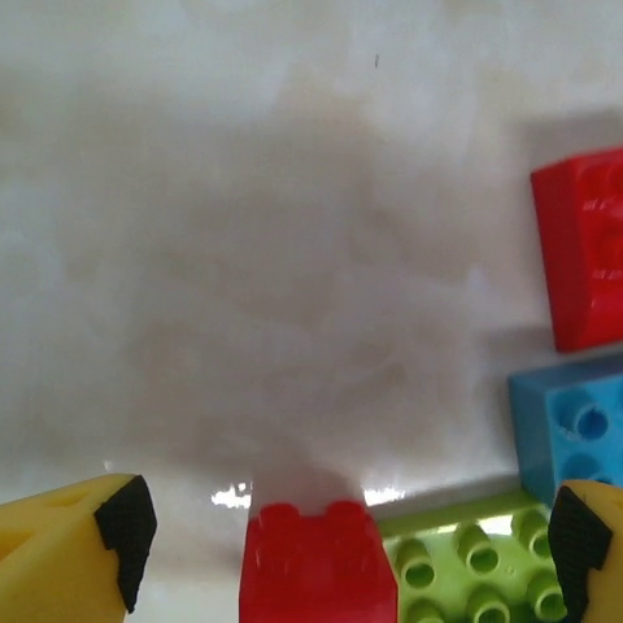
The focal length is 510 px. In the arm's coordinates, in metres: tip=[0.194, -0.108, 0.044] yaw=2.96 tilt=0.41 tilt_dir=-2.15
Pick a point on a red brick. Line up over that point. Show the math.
Red brick: pixel (318, 571)
Where the gripper would land: (327, 442)
Error right in the picture ≈ -0.004 m
Error up in the picture ≈ -0.022 m
Picture right, in the arm's axes = (cos(yaw), sin(yaw)) = (cos(2.96), sin(2.96)) = (-0.984, 0.181)
Picture up, in the arm's axes = (-sin(yaw), cos(yaw)) = (-0.181, -0.984)
Move = error right × picture right + error up × picture up = -0.004 × (-0.984, 0.181) + (-0.022) × (-0.181, -0.984) = (0.008, 0.021) m
New position = tip + move = (0.194, -0.108) + (0.008, 0.021) = (0.202, -0.087) m
Length of the move = √(0.008² + 0.021²) = 0.022 m
Lined up already (within 0.02 m)? 0.022 ≥ 0.02, so no
